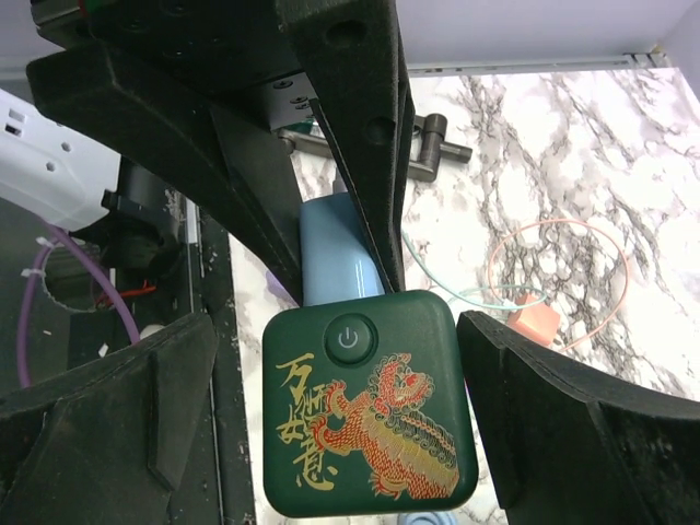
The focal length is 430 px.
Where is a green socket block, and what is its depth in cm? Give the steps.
Pixel: (368, 426)
Edges: (263, 411), (466, 398)
Apparent span = sqrt((466 - 263)^2 + (411 - 398)^2) = 203 px
True span: about 5.5 cm
Distance = focal length * true span / apparent span = 430 * 5.5 / 203 = 11.7 cm
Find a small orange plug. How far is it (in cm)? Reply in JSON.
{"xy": [536, 322], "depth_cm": 44.6}
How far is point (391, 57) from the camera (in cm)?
9.4
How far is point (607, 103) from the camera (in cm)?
61.8
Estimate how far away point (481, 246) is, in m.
0.50
